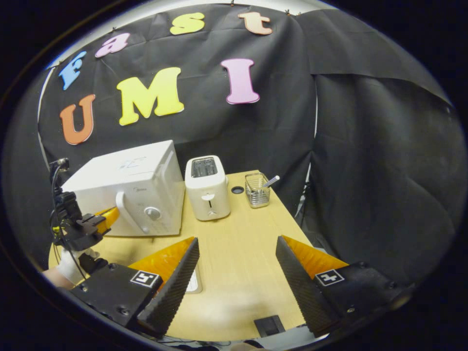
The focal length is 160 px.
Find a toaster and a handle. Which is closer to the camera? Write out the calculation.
Toaster: pixel (208, 187), depth: about 44.2 cm
Handle: pixel (126, 213), depth: about 32.4 cm
Compare the depths: 32.4 < 44.2
Closer to the camera: handle
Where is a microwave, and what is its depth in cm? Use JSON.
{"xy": [132, 187], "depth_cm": 32.1}
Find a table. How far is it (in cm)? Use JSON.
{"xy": [234, 273], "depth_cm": 32.8}
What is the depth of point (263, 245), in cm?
39.8
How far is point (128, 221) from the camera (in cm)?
35.3
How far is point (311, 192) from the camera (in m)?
0.997
